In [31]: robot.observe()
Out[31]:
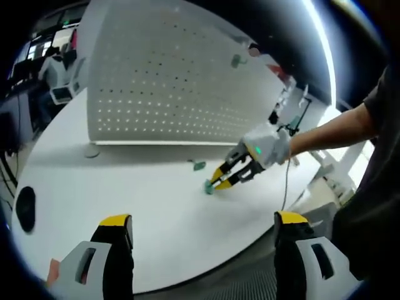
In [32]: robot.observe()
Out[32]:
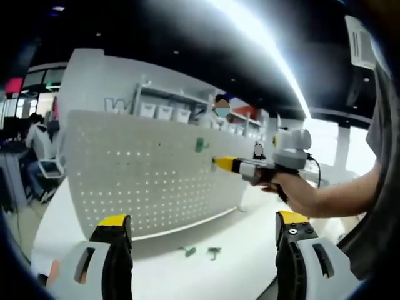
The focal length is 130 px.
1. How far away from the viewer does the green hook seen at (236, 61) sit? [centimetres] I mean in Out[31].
32.0
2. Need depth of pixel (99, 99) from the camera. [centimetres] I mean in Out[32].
186.9
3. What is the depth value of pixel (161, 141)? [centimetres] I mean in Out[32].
32.8
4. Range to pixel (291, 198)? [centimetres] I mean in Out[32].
18.3
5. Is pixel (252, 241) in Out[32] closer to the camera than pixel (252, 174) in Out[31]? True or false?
false
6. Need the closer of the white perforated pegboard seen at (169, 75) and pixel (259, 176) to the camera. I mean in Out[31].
white perforated pegboard seen at (169, 75)
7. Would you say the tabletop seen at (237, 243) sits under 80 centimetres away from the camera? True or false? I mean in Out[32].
true
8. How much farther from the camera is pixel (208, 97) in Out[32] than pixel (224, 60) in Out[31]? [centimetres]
262.7
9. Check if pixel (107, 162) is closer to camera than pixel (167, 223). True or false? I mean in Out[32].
true
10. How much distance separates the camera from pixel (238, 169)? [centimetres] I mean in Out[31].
44.9
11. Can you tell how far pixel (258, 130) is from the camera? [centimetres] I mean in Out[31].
21.9
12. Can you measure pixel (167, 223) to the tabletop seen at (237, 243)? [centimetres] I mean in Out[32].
26.0
